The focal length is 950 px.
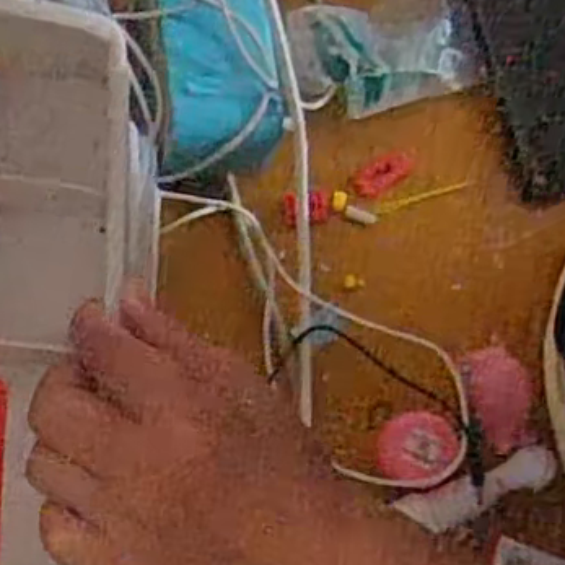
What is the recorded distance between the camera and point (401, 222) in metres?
0.626

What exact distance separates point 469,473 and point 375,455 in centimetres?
5.5

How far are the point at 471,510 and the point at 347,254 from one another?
0.575 feet

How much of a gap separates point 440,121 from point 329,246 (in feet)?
0.356

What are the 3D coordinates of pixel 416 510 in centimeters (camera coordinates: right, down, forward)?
(7.6, 13.0, 54.3)

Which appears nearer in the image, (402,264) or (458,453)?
(458,453)

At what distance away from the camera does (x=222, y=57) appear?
56.7 centimetres

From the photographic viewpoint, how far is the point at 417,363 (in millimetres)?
582

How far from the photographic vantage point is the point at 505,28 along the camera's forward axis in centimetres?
65.6

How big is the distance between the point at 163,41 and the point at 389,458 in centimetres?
27.5

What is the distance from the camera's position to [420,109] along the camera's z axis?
0.636 metres

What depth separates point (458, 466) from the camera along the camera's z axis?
55.9cm

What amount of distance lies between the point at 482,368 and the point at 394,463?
0.078m

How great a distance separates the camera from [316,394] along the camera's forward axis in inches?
22.46

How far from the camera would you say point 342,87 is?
0.616 metres

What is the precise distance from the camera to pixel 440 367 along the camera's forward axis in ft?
1.907

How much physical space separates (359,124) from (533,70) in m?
0.120

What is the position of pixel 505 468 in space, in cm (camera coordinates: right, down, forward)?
(12.9, 10.9, 56.4)

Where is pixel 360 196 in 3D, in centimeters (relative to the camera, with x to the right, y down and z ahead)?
(4.8, -5.4, 62.4)
